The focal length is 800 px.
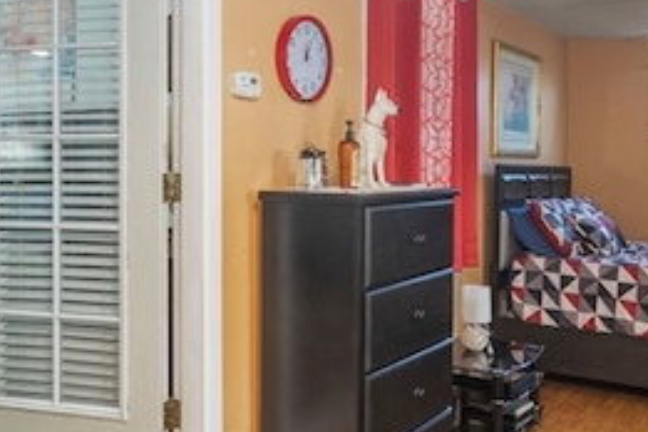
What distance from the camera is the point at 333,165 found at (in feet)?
10.4

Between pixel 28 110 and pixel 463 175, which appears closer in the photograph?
pixel 28 110

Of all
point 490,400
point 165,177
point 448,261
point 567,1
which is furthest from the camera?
point 567,1

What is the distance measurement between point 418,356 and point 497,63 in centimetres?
253

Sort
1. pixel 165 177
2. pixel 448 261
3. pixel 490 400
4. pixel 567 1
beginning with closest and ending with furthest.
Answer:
pixel 165 177, pixel 448 261, pixel 490 400, pixel 567 1

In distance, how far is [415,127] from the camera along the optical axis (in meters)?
3.48

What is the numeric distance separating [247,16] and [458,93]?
1.61m

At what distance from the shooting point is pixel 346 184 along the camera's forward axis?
9.77 feet

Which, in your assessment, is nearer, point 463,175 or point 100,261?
point 100,261

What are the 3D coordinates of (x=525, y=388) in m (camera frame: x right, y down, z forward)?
(0.91, 0.77, 3.70)

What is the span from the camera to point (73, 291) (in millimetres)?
2702

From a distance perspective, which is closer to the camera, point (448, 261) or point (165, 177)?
point (165, 177)

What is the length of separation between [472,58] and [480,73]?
0.52 meters

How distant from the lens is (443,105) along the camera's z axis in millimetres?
3754

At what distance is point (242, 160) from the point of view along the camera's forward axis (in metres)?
2.68

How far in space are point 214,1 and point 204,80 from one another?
257 mm

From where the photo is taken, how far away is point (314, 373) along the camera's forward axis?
2654 millimetres

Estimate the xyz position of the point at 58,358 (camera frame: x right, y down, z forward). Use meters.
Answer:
(-0.88, 0.46, 2.74)

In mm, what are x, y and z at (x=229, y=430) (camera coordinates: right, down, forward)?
(-305, 690, 2711)

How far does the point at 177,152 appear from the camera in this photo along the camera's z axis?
252 cm

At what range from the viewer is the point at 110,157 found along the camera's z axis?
2599mm

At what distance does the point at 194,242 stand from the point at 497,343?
2201mm

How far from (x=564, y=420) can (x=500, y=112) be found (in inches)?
73.6
